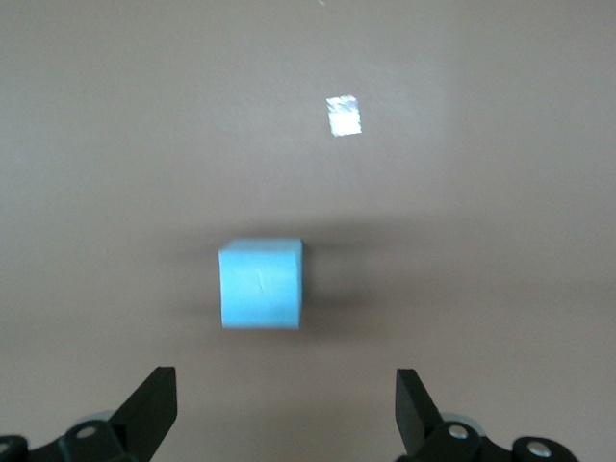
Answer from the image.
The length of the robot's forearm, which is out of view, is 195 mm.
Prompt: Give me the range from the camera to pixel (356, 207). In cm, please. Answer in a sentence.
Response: I'd say 33.6 cm.

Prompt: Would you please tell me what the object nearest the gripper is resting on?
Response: The blue block is resting on a plain greyish surface.

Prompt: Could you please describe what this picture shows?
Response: A light blue block and a small shiny silvery square lie on a plain greyish surface, with two black gripper fingers reaching in from the bottom edge.

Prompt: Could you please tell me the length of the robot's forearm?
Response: It is 195 mm.

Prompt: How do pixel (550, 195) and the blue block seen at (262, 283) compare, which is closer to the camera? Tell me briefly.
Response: The blue block seen at (262, 283), I think.

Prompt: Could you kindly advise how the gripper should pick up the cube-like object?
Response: Centre the open fingers around its left and right sides, then close them gently.

